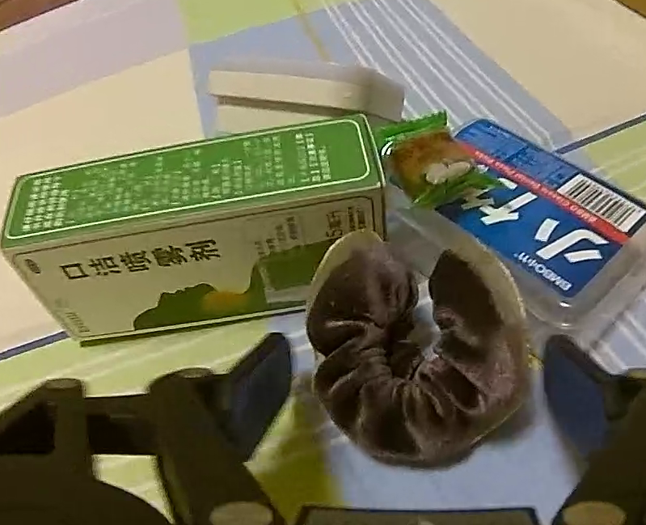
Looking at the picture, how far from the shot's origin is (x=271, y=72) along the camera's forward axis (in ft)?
0.646

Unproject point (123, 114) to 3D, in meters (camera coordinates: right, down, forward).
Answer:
(-0.104, -0.073, 0.292)

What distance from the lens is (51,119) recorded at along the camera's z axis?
0.302 metres

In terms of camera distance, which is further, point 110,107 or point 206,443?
point 110,107

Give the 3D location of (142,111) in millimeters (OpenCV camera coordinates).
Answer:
(-93, -74, 292)

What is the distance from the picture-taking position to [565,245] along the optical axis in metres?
0.162

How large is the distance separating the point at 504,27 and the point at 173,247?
22.9cm

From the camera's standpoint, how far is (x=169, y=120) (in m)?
0.282

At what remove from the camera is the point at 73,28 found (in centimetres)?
37.5

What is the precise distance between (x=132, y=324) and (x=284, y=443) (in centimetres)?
6.6

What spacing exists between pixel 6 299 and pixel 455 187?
0.178 meters

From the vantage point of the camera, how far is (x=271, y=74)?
195mm

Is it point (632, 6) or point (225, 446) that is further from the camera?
point (632, 6)

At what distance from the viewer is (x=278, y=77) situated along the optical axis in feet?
0.637

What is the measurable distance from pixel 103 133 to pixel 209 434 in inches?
9.29

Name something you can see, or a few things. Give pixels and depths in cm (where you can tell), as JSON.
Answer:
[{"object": "blue label", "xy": [548, 224], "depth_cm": 16.8}, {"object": "white rectangular box", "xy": [306, 91], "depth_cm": 19.1}, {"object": "green box", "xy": [192, 224], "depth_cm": 16.3}, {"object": "purple velvet scrunchie", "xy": [423, 357]}, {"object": "small green-wrapped snack", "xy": [431, 163], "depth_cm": 17.4}]

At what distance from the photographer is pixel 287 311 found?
0.199 metres

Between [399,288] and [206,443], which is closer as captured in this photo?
[206,443]
